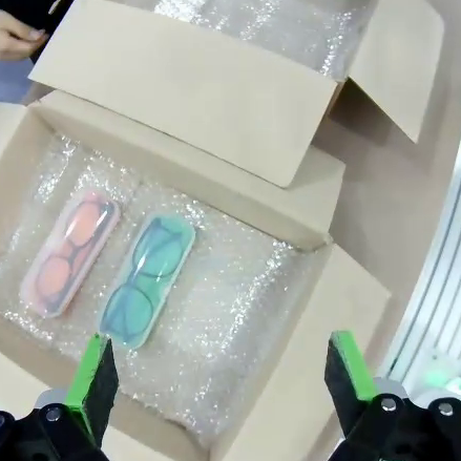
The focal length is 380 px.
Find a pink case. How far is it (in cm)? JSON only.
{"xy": [70, 250], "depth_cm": 45.1}
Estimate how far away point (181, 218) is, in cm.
44.8
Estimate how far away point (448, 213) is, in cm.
57.5
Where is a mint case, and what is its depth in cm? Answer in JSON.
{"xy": [147, 278], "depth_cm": 40.7}
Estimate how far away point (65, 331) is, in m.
0.435
